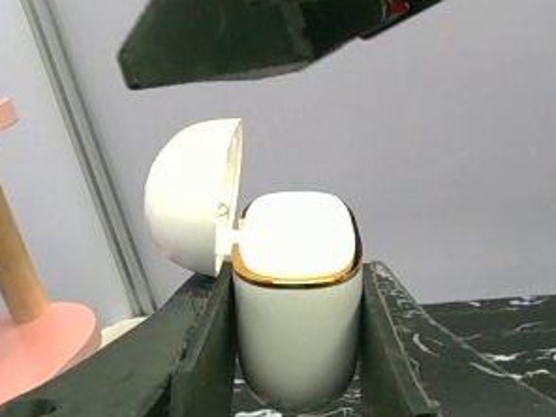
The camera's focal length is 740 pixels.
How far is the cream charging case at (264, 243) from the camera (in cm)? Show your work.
Real span ≈ 5.7 cm
Edges: (190, 128), (351, 378)
Span in the image = √((351 − 190)² + (378 − 128)²) = 297 px
Depth = focal length × real span ÷ span in the image = 740 × 5.7 ÷ 297 = 14.2 cm
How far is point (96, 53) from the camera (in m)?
0.975
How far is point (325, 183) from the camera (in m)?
0.909
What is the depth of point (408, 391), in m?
0.082
